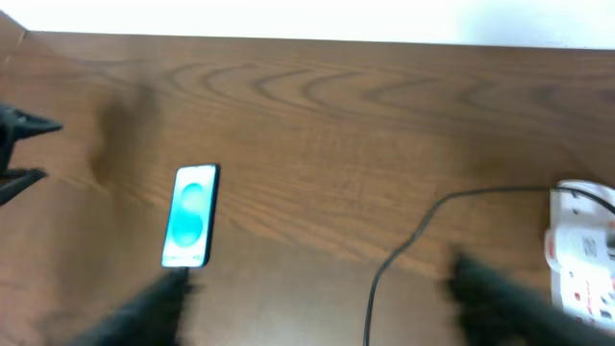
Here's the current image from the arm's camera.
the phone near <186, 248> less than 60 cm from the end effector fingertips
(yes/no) Yes
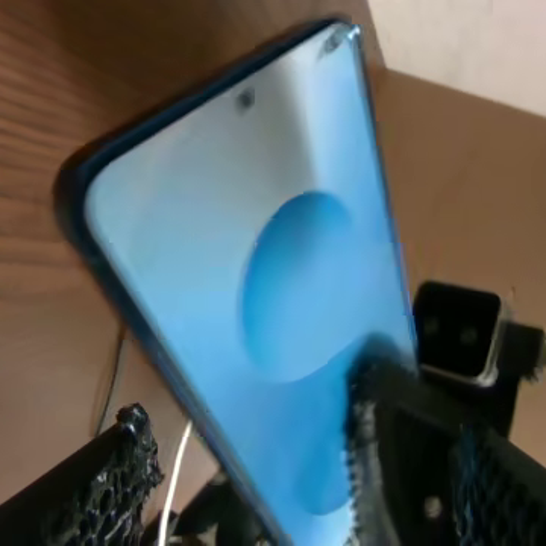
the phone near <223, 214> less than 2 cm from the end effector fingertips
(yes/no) No
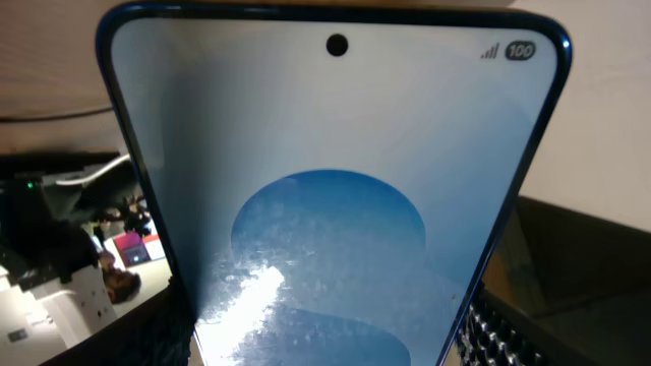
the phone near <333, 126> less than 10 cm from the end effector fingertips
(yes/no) Yes
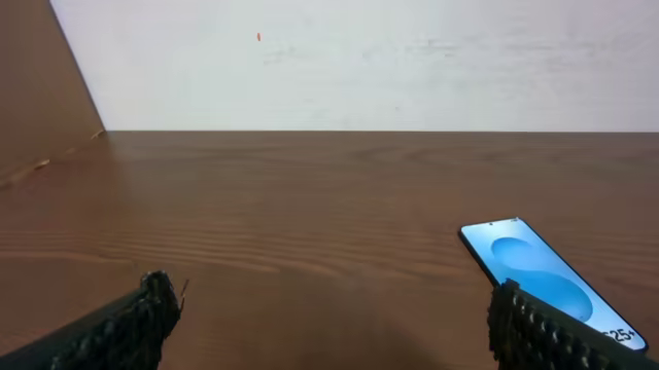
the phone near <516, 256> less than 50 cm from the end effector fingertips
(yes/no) Yes
